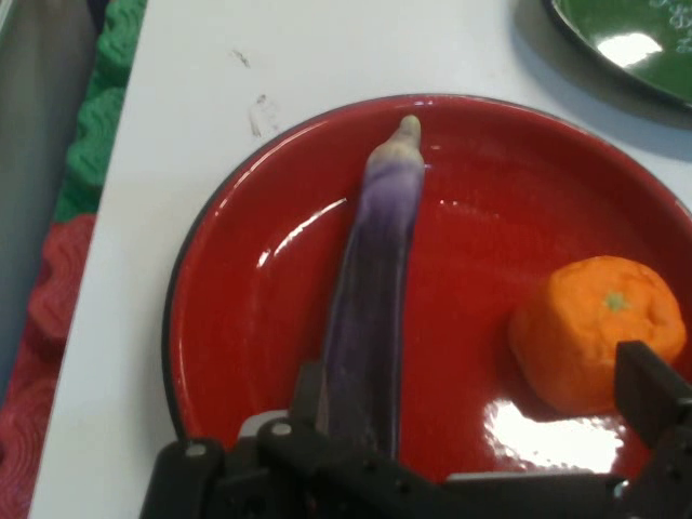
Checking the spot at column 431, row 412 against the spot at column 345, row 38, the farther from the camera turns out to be the spot at column 345, row 38.
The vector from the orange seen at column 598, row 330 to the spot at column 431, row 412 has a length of 78 mm.
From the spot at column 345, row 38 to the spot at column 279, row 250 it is 162 mm.
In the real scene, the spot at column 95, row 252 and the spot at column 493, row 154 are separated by 209 mm, point to point.
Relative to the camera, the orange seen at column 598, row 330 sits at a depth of 258 mm.
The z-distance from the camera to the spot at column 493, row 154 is 346 mm.
